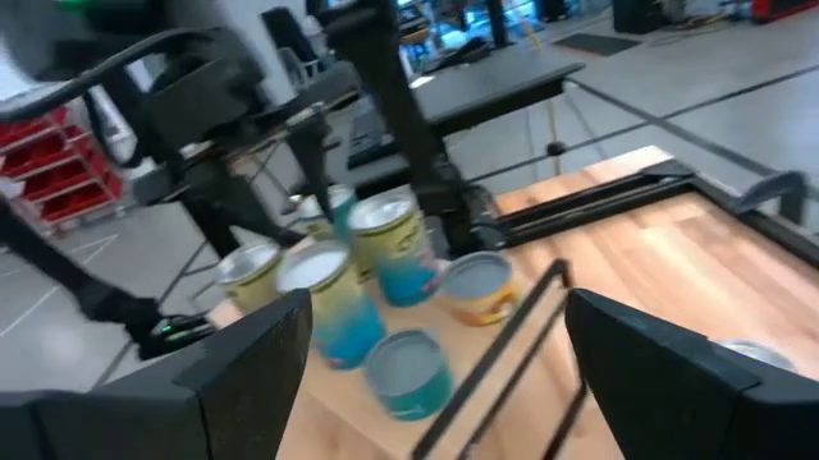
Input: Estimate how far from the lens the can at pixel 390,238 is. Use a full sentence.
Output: The can at pixel 390,238 has a depth from the camera of 378 mm.
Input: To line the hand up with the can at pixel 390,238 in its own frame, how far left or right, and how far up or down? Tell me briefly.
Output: Shift 24 mm left and 82 mm down.
